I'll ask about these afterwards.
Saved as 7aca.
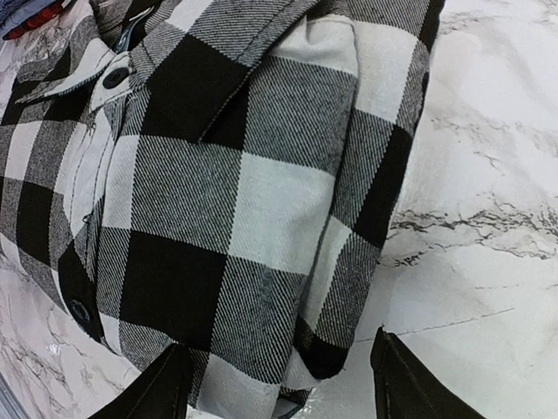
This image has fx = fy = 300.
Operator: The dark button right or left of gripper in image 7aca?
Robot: left
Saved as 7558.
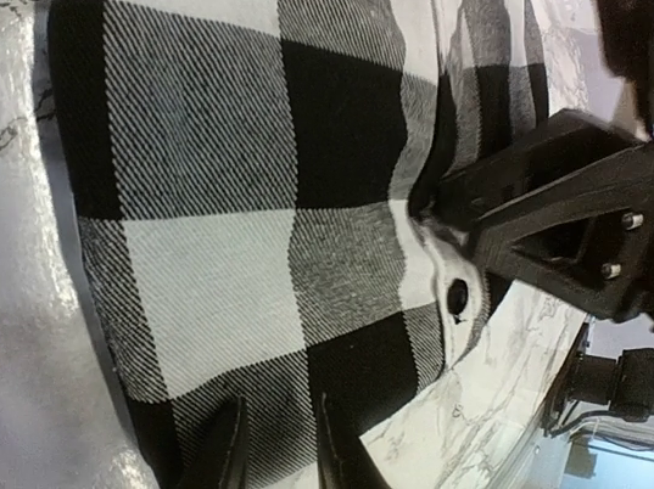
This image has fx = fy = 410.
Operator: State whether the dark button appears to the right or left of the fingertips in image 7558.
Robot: right
